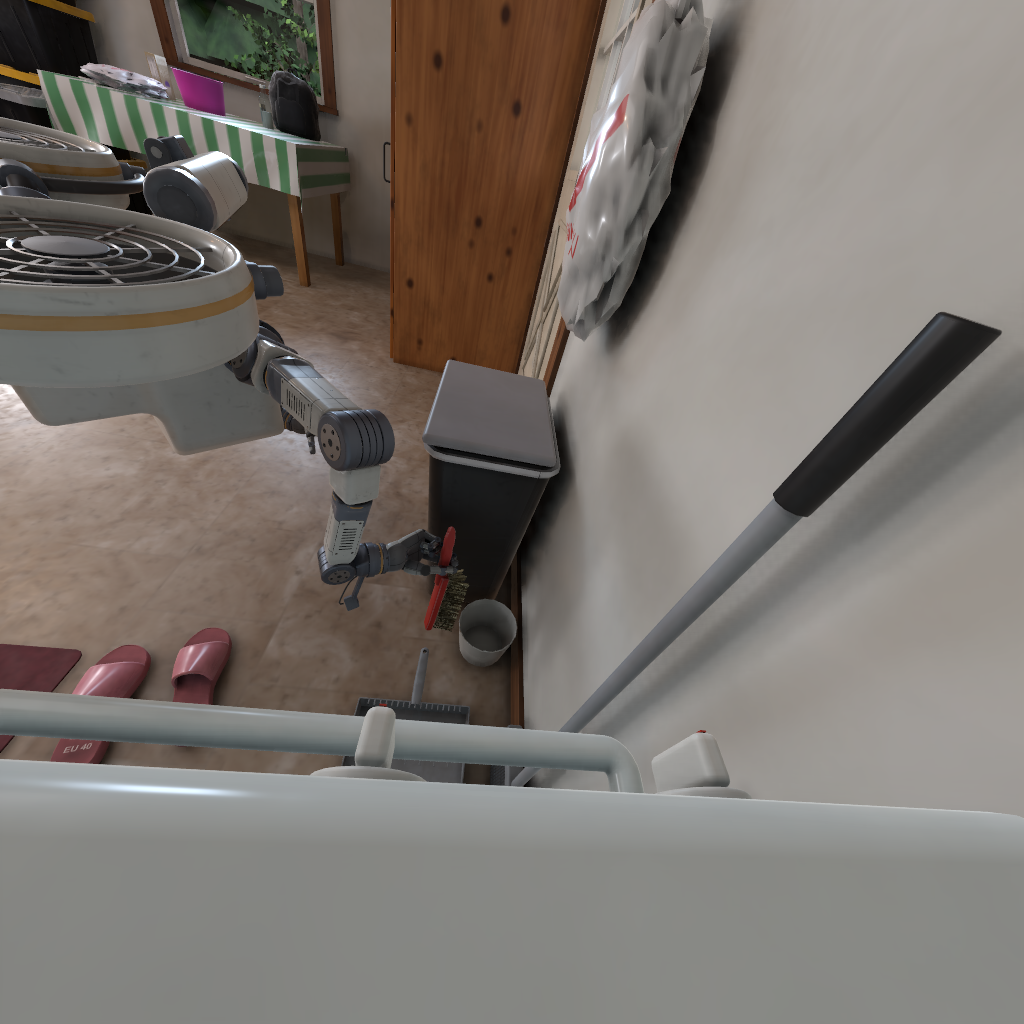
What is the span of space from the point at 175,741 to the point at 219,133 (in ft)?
10.83

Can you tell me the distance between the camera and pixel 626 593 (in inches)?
18.25

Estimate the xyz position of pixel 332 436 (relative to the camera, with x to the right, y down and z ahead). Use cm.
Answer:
(-23.8, -10.0, 49.7)

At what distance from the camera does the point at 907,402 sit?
16.1 centimetres

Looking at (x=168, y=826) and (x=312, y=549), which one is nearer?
(x=168, y=826)

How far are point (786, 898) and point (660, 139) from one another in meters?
0.64

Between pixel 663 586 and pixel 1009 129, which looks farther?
pixel 663 586

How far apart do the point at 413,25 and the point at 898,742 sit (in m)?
2.21

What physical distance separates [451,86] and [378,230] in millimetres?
2138

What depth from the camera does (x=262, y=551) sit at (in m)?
1.08

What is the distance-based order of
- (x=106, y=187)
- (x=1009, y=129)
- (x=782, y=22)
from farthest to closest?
(x=106, y=187), (x=782, y=22), (x=1009, y=129)

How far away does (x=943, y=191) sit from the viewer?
197mm

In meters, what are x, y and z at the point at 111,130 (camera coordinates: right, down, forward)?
(-2.230, -2.124, 2.089)

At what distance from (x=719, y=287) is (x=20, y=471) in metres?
1.79

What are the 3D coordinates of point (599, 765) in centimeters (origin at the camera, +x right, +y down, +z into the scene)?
(5.3, 15.4, 22.8)

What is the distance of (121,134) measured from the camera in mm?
2103

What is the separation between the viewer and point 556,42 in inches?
52.93

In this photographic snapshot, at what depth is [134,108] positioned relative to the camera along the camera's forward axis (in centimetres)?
204.4

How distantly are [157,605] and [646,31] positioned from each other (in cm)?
135.8

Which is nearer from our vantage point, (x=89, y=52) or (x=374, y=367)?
(x=374, y=367)

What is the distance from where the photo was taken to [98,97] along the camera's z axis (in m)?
2.02

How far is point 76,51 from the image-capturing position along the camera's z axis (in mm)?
2351

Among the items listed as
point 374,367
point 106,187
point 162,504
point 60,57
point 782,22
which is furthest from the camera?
point 60,57
